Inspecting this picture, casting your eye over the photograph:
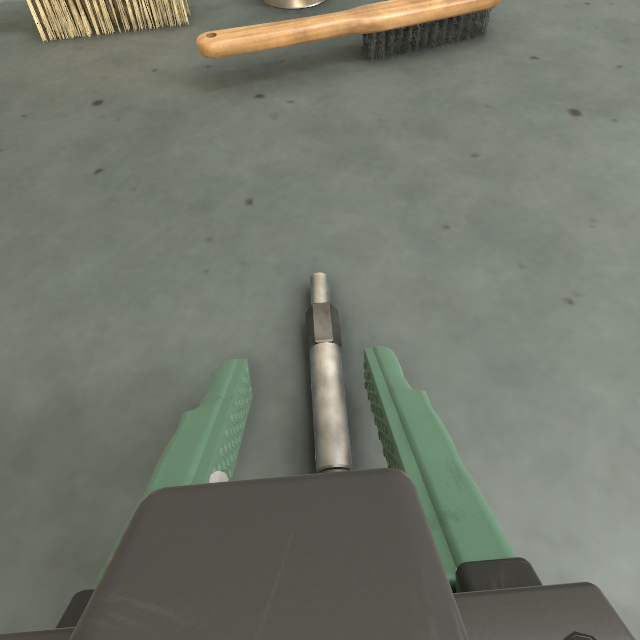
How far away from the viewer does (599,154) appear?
29.1 centimetres

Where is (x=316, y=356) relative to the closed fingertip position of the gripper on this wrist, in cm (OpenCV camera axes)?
(0.3, -0.4, 3.0)

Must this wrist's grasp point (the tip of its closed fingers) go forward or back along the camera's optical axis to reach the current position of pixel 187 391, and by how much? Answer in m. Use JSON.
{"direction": "forward", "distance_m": 0.039}

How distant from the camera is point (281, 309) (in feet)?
0.758

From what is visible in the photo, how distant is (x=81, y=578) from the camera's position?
16.4cm

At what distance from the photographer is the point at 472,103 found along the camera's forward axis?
1.091ft

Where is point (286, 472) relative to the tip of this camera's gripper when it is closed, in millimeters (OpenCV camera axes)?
(-9, 45, 16)

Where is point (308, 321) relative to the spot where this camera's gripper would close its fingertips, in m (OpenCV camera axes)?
(-0.001, -0.020, 0.045)

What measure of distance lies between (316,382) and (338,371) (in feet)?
0.038

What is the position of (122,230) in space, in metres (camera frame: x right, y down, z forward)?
(-0.127, -0.057, 0.271)

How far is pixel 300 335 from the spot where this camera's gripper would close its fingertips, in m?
0.056

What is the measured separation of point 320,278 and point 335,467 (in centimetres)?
9.8

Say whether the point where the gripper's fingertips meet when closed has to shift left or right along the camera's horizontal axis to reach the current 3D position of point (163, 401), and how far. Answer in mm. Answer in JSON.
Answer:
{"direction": "left", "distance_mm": 70}

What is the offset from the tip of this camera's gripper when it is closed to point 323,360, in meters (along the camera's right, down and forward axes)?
(0.007, -0.002, 0.027)

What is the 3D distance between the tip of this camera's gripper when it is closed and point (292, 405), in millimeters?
39

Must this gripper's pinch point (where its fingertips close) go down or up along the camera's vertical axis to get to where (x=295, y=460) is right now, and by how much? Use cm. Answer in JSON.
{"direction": "down", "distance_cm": 4.1}

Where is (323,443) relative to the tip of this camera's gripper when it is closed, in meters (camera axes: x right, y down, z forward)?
(0.006, 0.030, 0.007)

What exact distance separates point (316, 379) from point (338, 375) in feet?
0.033

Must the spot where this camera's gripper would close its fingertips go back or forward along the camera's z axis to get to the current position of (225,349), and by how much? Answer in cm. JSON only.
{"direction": "forward", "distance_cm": 5.1}

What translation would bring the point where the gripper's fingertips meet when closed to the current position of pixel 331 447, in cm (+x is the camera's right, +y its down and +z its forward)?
(1.0, 3.1, 0.5)
